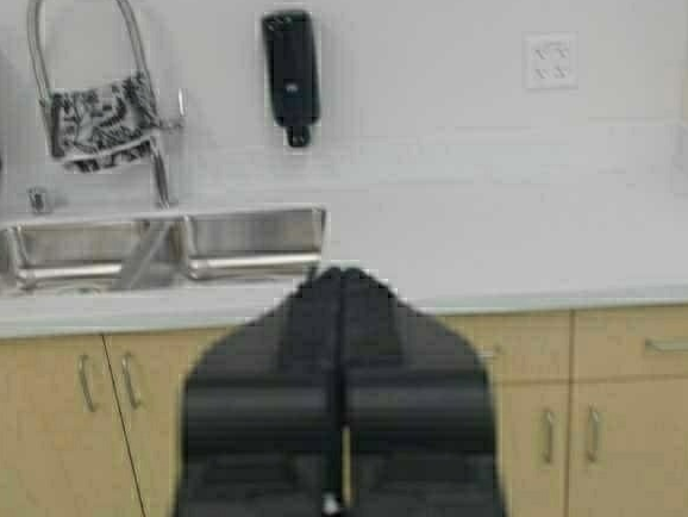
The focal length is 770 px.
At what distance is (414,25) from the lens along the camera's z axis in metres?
1.524

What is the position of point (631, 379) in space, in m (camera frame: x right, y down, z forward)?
(0.458, 0.193, 1.206)

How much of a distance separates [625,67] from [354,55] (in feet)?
1.831

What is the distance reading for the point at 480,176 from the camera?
1635 mm

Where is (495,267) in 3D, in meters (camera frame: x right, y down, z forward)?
(0.244, 0.014, 1.224)

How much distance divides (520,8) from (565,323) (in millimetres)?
687

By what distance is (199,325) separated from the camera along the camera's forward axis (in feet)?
3.876

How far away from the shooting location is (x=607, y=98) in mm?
1568

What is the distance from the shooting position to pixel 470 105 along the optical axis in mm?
1582

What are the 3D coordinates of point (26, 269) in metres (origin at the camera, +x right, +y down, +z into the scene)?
(-0.668, 0.024, 1.639)

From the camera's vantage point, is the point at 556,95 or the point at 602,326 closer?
the point at 602,326

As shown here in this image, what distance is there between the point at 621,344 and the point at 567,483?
276 mm

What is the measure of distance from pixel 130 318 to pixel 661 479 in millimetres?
914

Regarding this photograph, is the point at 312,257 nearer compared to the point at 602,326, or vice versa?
the point at 602,326

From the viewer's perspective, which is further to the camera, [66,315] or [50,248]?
[50,248]

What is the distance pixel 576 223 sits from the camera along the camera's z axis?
53.62 inches

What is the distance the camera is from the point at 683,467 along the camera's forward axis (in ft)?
4.169

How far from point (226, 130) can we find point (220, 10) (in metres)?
0.244

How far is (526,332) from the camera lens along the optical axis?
3.874ft

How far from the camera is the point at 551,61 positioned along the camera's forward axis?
5.062ft

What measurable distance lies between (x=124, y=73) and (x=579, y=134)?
95.8cm
